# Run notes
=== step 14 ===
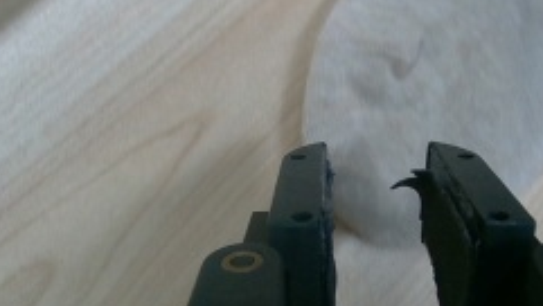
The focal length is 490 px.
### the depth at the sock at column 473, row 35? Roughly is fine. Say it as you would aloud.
five inches

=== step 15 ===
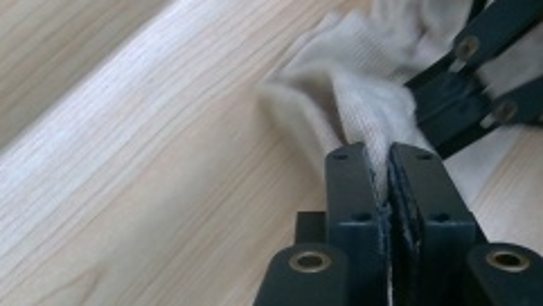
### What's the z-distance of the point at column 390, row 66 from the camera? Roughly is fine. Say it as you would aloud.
seven inches

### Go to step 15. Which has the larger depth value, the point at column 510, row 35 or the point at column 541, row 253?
the point at column 541, row 253

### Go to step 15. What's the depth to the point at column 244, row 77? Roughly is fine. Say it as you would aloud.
seven inches

